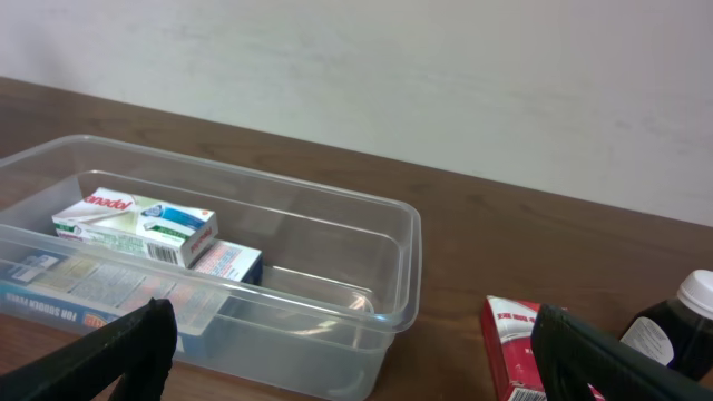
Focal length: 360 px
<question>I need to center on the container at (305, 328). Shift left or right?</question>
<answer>left</answer>
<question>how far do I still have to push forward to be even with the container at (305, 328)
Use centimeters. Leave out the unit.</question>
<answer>9.1</answer>
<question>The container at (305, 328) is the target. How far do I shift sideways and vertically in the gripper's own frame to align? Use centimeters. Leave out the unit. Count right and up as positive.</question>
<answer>-2.9, -8.8</answer>
